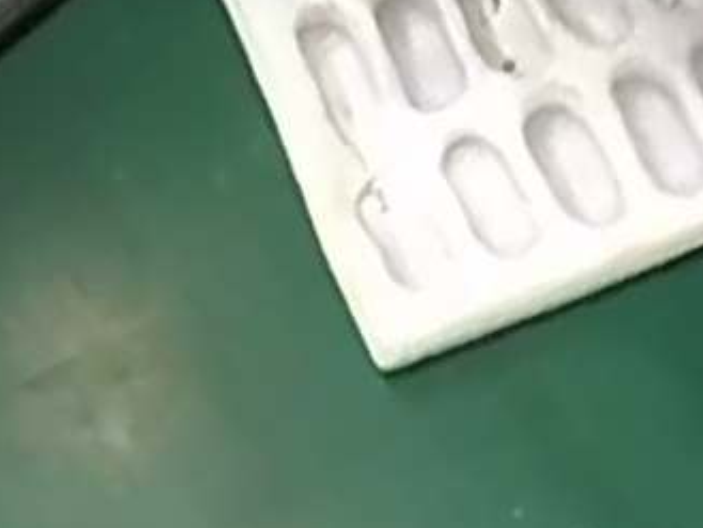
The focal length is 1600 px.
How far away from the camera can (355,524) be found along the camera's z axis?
0.373 m

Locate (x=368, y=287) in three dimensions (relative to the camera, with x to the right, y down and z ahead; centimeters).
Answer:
(0.4, 0.6, 38.8)

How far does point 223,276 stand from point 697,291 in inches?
4.61

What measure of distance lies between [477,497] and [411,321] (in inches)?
1.73

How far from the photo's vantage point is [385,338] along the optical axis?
378 millimetres

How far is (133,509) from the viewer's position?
14.88 inches

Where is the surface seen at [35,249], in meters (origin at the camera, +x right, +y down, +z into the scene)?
(-0.078, -0.003, 0.411)

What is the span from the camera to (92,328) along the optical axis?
0.400 metres

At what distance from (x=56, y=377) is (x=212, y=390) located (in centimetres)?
3.8

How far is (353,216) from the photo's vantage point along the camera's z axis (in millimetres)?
401

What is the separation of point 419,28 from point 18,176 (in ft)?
0.360

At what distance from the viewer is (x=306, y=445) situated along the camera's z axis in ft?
1.256

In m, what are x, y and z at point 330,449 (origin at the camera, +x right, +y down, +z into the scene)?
(-0.005, 0.044, 0.381)

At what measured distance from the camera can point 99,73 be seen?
0.431 meters

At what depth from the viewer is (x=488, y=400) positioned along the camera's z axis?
15.06 inches

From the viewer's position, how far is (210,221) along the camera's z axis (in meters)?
0.412

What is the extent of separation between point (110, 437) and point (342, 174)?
0.086 meters
